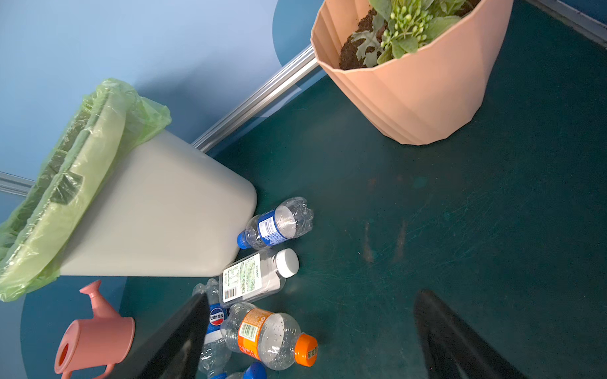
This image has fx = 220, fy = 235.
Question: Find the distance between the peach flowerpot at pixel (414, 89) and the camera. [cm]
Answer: 21.4 cm

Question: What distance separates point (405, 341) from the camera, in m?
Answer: 0.272 m

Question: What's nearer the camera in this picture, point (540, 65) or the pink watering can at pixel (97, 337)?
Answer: Point (540, 65)

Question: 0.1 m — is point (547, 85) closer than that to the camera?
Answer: No

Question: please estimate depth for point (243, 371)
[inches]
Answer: 15.1 in

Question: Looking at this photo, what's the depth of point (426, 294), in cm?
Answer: 8.7 cm

